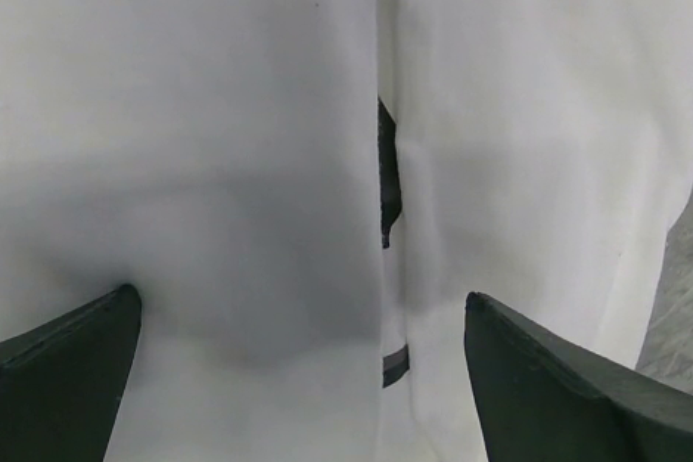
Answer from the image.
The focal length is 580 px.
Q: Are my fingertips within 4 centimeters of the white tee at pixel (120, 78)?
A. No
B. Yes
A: A
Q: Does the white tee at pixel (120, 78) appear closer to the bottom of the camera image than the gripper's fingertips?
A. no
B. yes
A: A
